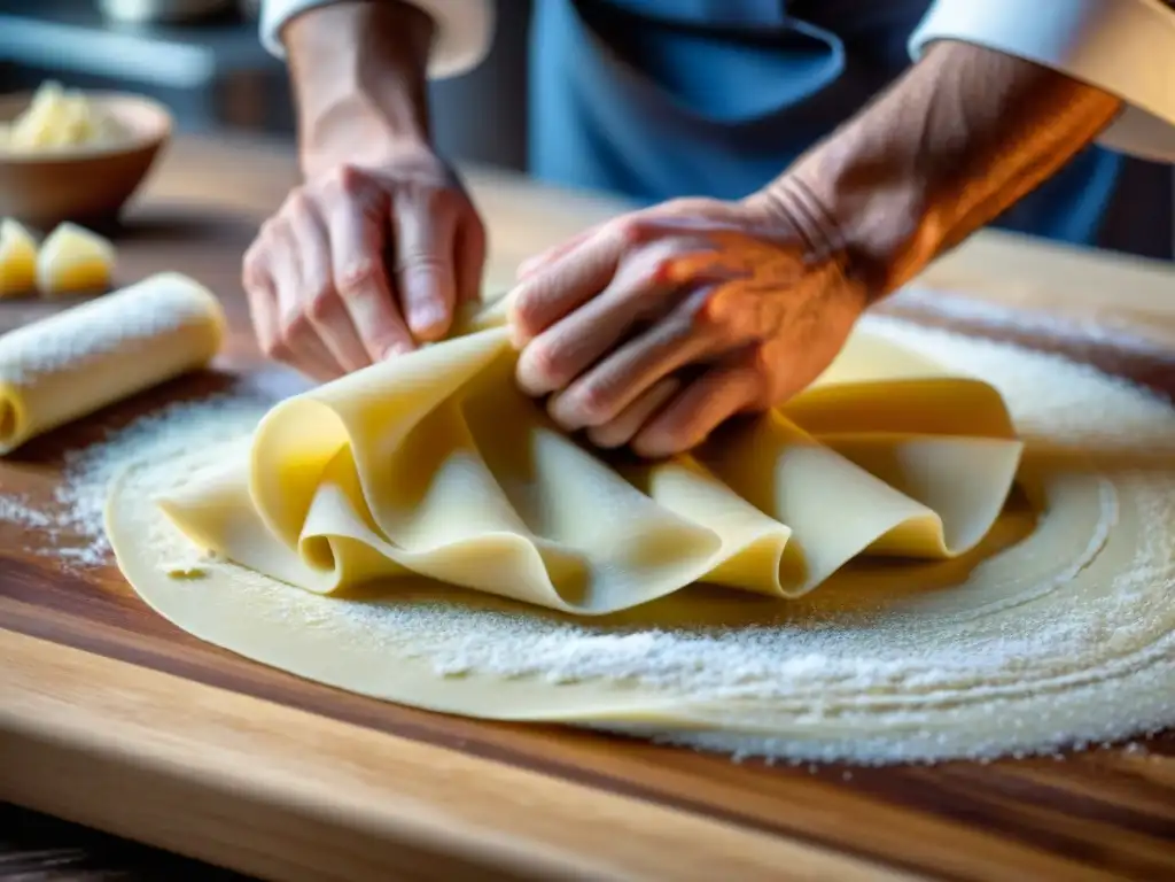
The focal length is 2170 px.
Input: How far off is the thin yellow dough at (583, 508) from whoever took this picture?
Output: 0.655 m
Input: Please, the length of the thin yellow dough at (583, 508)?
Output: 0.260 m
